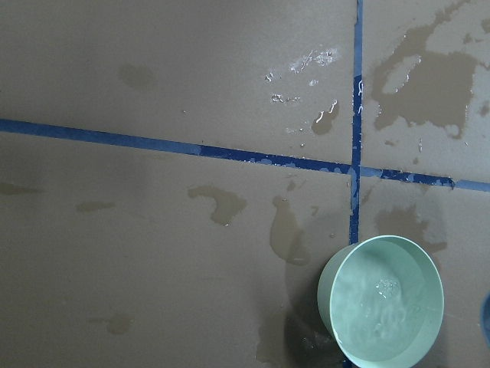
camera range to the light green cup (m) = 0.352
